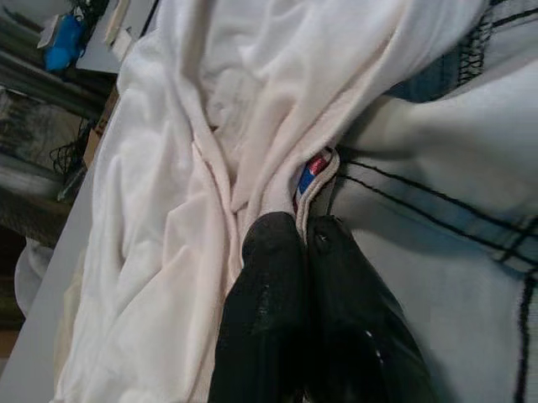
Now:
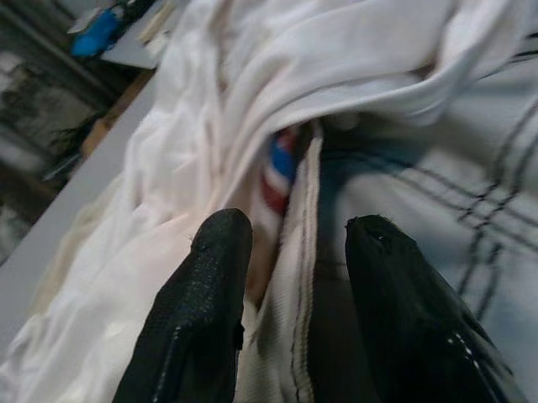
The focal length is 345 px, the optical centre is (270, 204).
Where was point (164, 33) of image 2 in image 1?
[126, 29]
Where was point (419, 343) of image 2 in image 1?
on the gripper
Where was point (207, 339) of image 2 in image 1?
on the gripper
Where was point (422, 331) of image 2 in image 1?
on the gripper
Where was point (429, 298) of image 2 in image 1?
on the gripper
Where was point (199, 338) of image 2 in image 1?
on the gripper
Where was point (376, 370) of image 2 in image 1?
on the gripper
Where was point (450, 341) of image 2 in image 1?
on the gripper
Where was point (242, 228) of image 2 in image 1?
on the gripper
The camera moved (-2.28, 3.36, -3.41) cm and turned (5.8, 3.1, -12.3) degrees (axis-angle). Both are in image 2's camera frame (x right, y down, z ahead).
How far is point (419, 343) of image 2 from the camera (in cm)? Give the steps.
In image 1: it moves with the camera, so can't triangulate
Depth ≈ 6.1 cm
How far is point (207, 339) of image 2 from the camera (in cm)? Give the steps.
In image 1: it moves with the camera, so can't triangulate
Depth ≈ 6.0 cm
